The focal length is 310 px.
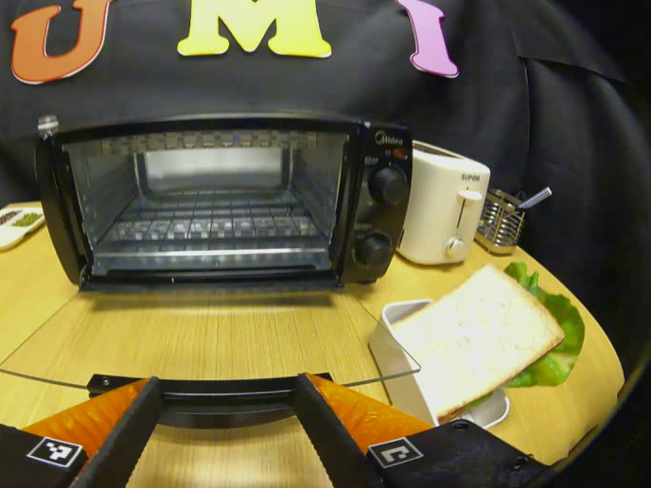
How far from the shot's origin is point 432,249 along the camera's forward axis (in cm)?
37.1

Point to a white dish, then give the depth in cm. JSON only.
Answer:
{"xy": [393, 349], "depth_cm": 21.0}

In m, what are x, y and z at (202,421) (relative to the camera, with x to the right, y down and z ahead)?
(-0.057, 0.108, 0.125)

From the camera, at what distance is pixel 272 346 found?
0.764ft

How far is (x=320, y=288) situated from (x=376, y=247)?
69mm

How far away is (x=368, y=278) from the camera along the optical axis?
29.8cm

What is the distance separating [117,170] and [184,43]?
40.5cm

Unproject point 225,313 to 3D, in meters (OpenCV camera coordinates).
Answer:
(-0.089, 0.073, 0.259)

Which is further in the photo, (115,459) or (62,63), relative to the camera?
(62,63)

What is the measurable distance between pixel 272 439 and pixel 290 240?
21.9 cm

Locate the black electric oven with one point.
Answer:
(218, 198)

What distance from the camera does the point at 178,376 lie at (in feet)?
0.61

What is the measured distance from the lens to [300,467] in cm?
14.2

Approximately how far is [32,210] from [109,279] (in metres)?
0.35

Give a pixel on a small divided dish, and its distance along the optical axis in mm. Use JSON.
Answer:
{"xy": [6, 226], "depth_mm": 286}

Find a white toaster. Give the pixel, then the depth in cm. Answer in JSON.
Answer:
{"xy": [445, 203], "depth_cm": 33.8}

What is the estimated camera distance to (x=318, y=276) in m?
0.29

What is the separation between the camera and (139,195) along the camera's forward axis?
1.239 ft

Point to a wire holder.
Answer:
(500, 221)

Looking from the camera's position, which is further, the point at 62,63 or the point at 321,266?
the point at 62,63

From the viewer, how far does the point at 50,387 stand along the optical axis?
5.21 inches

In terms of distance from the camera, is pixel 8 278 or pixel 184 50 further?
pixel 184 50
